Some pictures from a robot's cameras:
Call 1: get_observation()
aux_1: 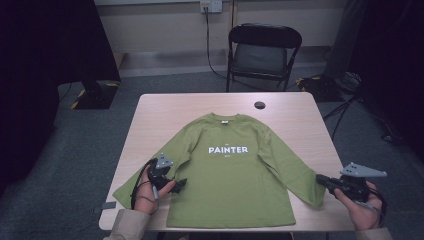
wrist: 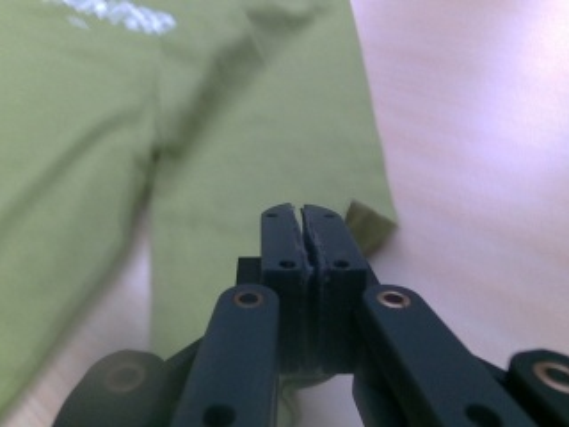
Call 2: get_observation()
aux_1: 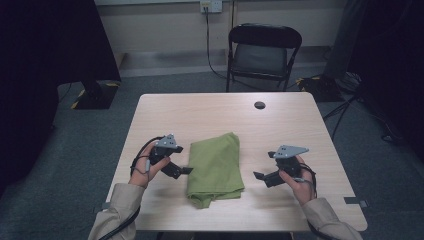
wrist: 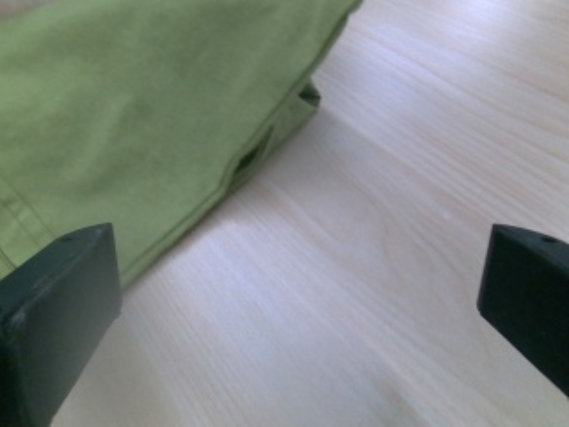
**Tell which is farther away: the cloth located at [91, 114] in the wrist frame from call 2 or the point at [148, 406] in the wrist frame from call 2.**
Depth comparison of the cloth located at [91, 114] in the wrist frame from call 2 and the point at [148, 406] in the wrist frame from call 2: the farther is the cloth located at [91, 114] in the wrist frame from call 2.

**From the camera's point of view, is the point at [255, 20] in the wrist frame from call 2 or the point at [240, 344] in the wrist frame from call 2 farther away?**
Seen from the camera, of the point at [240, 344] in the wrist frame from call 2 and the point at [255, 20] in the wrist frame from call 2 the further one is the point at [255, 20] in the wrist frame from call 2.

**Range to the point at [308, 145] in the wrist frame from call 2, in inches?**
The distance between the lens and the point at [308, 145] in the wrist frame from call 2 is 8.2 inches.

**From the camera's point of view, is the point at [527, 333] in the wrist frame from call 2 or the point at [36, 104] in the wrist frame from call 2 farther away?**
As for the point at [36, 104] in the wrist frame from call 2 and the point at [527, 333] in the wrist frame from call 2, the farther away is the point at [36, 104] in the wrist frame from call 2.

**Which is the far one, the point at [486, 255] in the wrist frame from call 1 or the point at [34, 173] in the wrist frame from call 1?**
Between the point at [486, 255] in the wrist frame from call 1 and the point at [34, 173] in the wrist frame from call 1, the one lying at greater depth is the point at [34, 173] in the wrist frame from call 1.

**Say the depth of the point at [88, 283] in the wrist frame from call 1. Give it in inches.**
Looking through the camera, the point at [88, 283] in the wrist frame from call 1 is about 6.7 inches away.

